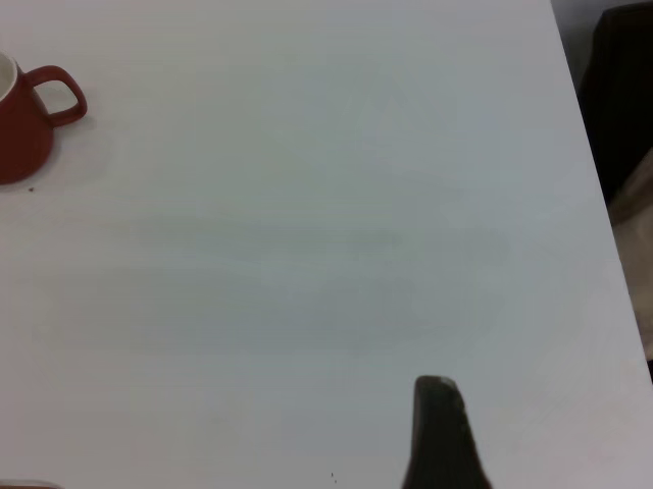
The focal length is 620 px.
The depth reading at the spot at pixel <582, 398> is 47.5 centimeters.
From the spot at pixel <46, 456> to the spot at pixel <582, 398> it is 39.2 centimeters.
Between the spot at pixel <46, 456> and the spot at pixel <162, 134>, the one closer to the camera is the spot at pixel <46, 456>.
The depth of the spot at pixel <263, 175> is 56.4 centimeters.
